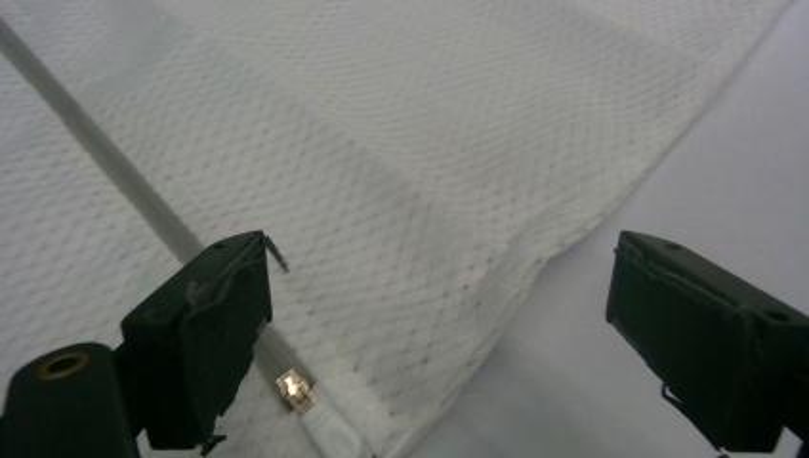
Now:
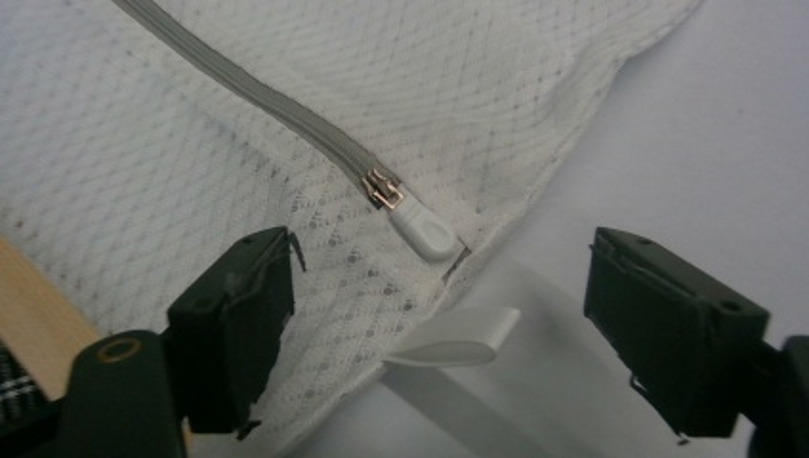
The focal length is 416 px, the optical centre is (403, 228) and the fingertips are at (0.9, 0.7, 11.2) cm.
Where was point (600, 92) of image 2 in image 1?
[519, 294]
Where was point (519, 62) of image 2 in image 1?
[455, 245]
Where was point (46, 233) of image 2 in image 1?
out of view
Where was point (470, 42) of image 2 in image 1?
[409, 224]
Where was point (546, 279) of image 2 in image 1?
out of view
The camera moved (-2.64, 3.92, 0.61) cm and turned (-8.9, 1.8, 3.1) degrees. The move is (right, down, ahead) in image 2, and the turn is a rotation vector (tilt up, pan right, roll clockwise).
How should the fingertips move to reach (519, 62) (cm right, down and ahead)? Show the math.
Match in image 1: (455, 245)
Lens distortion: small
With the camera's turn undone = (455, 245) rotated by (8.9, -1.8, -3.1) degrees = (441, 178)
Shift in y = 178 - 62 = 116 px
Pixels from centre = 178 - 228 = -50 px
Depth = (focal length * move down - pixels from centre * move ahead) / shift = (416 * 3.92 - (-50) * 0.61) / 116 = (1630.72 - (-30.5)) / 116 = 1661.22 / 116 = 14.3 cm
Right of the camera = (x - centre x) * depth / focal length = (519 - 403) * 14.3 / 416 = 4.0 cm
Down from the camera = (y - centre y) * depth / focal length = (62 - 228) * 14.3 / 416 = -5.7 cm
Offset = (right, down, depth) - fingertips = (4.0, -5.7, 14.3) - (0.9, 0.7, 11.2) = (3.1, -6.4, 3.1) cm
Between the fingers? no
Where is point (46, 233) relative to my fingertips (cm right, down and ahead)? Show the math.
Match in image 1: out of view, so can't triangulate
Depth by eye ~ 13.2 cm
Right of the camera ~ -11.5 cm
Down from the camera ~ 0.2 cm
Offset = (right, down, depth) - fingertips = (-11.5, 0.2, 13.2) - (0.9, 0.7, 11.2) = (-12.4, -0.5, 2.0) cm
Between the fingers? no
